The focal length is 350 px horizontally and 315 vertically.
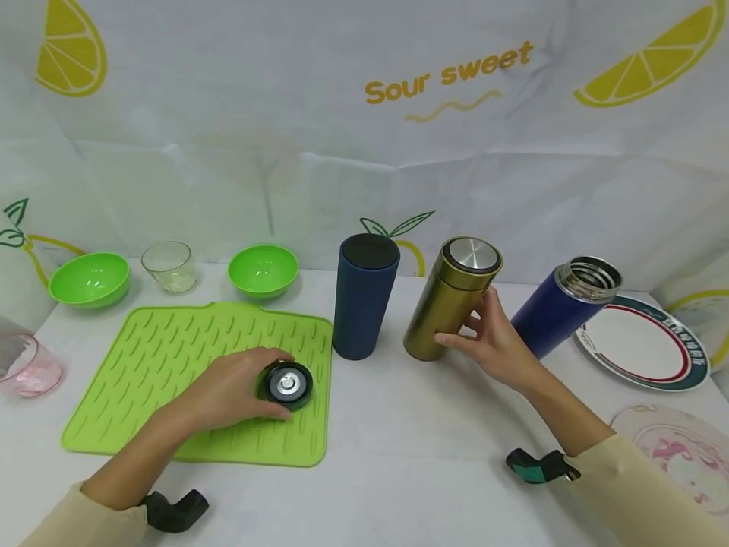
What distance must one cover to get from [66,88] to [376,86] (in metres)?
0.35

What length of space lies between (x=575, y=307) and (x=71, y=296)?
68.5 centimetres

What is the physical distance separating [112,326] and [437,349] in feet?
1.60

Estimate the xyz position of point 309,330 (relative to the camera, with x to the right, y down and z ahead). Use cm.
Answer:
(-8.5, 9.7, 54.1)

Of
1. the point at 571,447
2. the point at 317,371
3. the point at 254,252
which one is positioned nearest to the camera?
the point at 571,447

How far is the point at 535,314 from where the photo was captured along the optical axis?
1.481 ft

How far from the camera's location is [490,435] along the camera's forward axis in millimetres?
467

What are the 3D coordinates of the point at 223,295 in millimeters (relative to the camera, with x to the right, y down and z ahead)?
(-233, 41, 569)

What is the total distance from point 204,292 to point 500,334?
0.45 m

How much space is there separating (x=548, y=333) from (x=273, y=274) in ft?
1.32

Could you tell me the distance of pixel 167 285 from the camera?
55.4 cm

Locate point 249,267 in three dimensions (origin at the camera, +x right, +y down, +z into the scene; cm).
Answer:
(-19.0, -1.0, 57.0)

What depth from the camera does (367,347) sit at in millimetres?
503

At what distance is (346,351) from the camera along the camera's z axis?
0.50 metres

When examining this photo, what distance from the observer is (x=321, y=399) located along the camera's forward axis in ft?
1.54

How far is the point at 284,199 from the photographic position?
1.694 feet

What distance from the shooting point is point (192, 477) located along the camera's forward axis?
1.299ft

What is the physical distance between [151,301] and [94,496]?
12.92 inches

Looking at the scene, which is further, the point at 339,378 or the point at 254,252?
the point at 254,252

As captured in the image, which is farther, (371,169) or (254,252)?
(254,252)

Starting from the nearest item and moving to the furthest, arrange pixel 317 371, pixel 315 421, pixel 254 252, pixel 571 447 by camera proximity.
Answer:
pixel 571 447
pixel 315 421
pixel 317 371
pixel 254 252

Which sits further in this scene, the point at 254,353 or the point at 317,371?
the point at 317,371

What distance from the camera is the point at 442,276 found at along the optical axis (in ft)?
1.30
